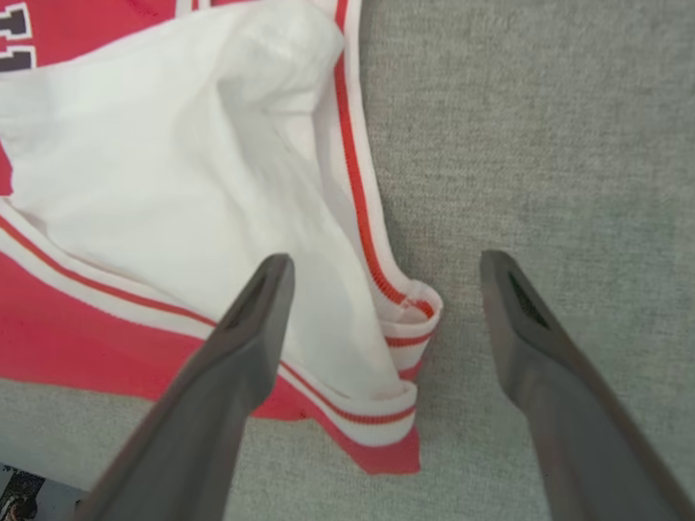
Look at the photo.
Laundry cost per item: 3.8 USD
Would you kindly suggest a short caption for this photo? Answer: Gripper above a crumpled garment
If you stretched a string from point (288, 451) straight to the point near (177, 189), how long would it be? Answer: approx. 9.7 cm
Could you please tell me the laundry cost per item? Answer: 3.8 USD
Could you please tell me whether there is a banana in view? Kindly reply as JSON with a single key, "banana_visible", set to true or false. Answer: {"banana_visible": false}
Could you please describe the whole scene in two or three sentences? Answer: A crumpled red and white garment with striped trim lies on a grey, fabric-like surface, with part of its white side showing. Two dark gripper fingers reach in from the bottom of the view, one over the garment and the other over the bare grey surface.
